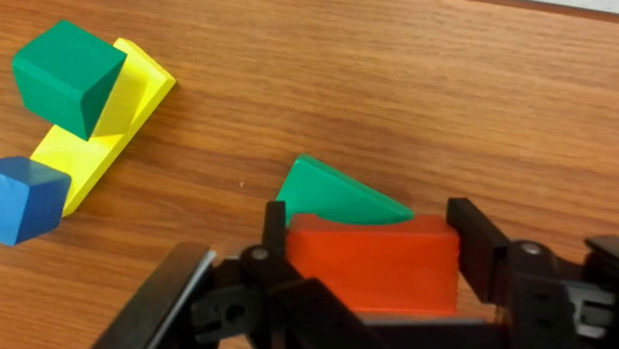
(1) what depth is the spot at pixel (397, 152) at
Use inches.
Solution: 8.6 in.
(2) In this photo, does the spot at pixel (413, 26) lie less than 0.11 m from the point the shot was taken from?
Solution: Nope.
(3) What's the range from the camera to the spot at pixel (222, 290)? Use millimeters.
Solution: 112 mm.
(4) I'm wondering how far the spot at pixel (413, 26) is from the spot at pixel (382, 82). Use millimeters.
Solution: 30 mm.
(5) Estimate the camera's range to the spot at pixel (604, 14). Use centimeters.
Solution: 21.1 cm.
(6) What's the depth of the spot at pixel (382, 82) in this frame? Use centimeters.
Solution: 21.4 cm.
